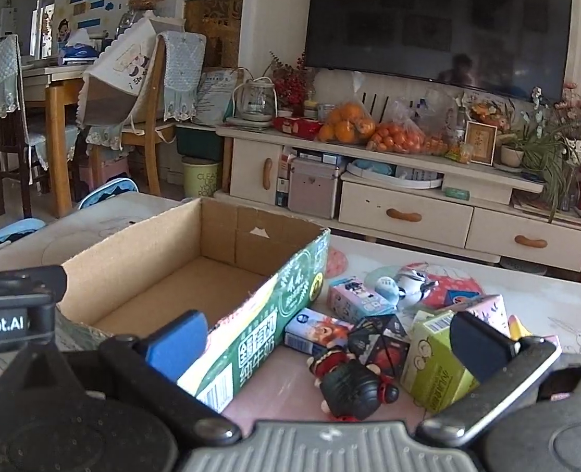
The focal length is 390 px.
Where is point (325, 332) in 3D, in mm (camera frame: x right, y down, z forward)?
(37, 106, 418)

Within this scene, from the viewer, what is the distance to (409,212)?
56.61 inches

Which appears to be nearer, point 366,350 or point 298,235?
point 366,350

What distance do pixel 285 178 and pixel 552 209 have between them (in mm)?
1079

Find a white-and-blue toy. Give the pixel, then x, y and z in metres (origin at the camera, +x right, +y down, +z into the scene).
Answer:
[405, 283], at (0.150, 0.063, 0.493)

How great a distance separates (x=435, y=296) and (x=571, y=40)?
146.9 cm

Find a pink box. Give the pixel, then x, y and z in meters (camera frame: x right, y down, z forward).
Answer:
(358, 298), at (0.081, 0.076, 0.462)

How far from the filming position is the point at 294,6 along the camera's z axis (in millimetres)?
1538

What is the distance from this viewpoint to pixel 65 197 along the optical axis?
1.533 metres

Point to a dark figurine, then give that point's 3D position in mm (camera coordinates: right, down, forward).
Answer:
(358, 384), at (58, 133, 324)

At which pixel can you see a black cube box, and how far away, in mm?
[379, 339], 360 mm

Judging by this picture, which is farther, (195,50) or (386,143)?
(195,50)

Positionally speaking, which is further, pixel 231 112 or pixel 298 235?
pixel 231 112

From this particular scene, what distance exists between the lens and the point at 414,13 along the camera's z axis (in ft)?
4.428

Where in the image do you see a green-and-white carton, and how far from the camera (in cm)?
[430, 358], 33.6 cm

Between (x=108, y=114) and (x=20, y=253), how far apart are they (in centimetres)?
119.0

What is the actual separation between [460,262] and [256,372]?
42.3cm

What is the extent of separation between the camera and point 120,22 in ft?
5.735

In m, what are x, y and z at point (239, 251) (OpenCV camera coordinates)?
(-0.072, 0.022, 0.545)

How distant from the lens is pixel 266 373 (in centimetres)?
38.7

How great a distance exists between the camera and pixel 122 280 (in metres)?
0.445

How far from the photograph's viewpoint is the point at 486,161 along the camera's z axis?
1.379 metres
